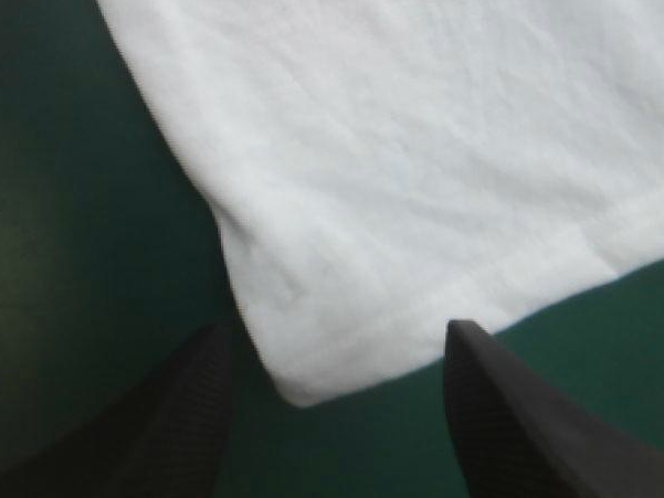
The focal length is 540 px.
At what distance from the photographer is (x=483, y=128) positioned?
0.15m

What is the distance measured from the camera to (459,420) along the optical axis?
4.34 inches

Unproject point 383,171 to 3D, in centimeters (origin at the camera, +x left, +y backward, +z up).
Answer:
(-1.4, -14.8, 2.1)

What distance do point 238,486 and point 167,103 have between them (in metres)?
0.11

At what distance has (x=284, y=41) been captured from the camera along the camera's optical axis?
0.441 feet

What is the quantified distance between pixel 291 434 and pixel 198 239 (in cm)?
6.3

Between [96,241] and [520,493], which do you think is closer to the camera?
[520,493]

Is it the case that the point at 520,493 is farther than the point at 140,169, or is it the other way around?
the point at 140,169

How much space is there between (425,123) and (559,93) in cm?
4.1

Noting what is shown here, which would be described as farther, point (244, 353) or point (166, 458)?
point (244, 353)

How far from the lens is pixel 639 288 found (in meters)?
0.18

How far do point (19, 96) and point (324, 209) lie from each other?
0.252ft

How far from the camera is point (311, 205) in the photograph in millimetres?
146

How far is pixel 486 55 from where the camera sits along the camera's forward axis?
146 mm

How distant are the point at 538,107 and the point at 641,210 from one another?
48 millimetres

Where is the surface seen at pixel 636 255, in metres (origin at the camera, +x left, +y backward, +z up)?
(-0.095, -0.172, -0.002)

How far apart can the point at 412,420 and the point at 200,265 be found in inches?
3.13

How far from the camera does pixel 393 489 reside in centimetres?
17.4

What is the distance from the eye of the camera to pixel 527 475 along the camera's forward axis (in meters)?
0.08

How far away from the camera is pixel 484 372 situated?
0.09m

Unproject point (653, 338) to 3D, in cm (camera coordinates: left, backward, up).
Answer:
(-10.5, -18.2, -2.9)
